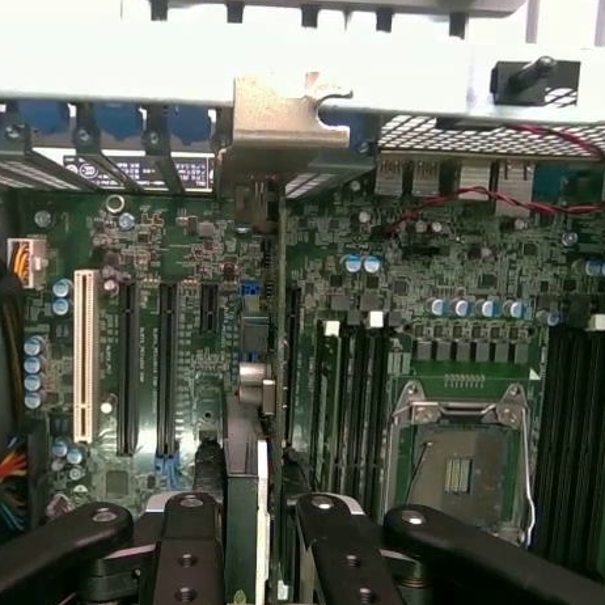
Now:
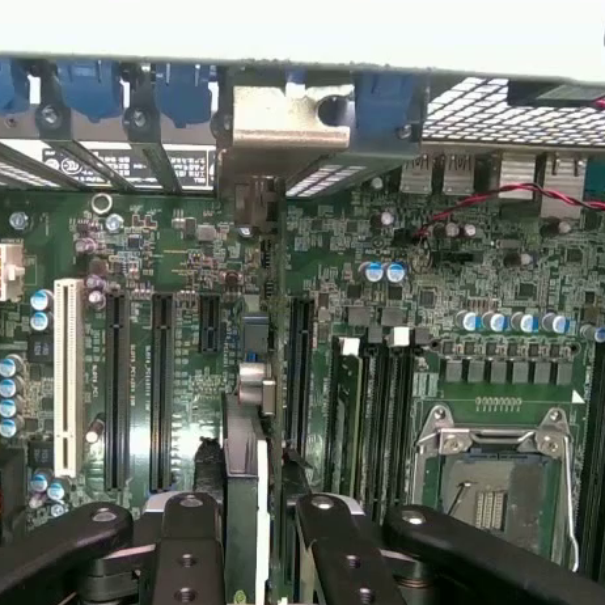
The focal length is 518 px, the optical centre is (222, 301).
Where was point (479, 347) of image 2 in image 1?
[447, 330]
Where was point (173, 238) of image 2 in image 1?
[177, 234]
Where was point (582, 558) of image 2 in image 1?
[538, 516]
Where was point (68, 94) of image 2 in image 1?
[100, 120]
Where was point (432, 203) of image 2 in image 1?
[405, 203]
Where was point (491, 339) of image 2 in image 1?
[457, 323]
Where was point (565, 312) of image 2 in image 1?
[522, 299]
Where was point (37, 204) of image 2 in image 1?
[58, 204]
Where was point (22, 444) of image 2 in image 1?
[44, 415]
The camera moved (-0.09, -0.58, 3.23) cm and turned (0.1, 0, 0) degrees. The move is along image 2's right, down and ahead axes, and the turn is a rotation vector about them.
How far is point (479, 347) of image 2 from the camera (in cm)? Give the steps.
Match in image 1: (447, 330)
Lens distortion: small
Without the rotation = (447, 330) rotated by (-0.1, 0, 0) degrees = (447, 331)
Shift in x = 447 − 479 = -32 px
Pixels from centre = 447 − 222 = 225 px
Depth = (focal length × move right − pixels from centre × move ahead) ÷ shift = (518 × (-0.09) − 225 × 3.23) ÷ (-32) = (-46.62 − 726.75) ÷ (-32) = -773.37 ÷ (-32) = 24.2 cm
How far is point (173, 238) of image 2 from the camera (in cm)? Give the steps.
Match in image 1: (177, 234)
Lens distortion: small
Without the rotation = (177, 234) rotated by (-0.1, 0, 0) degrees = (177, 235)
Shift in x = 177 − 173 = 4 px, too small to triangulate
Depth ≈ 22.8 cm
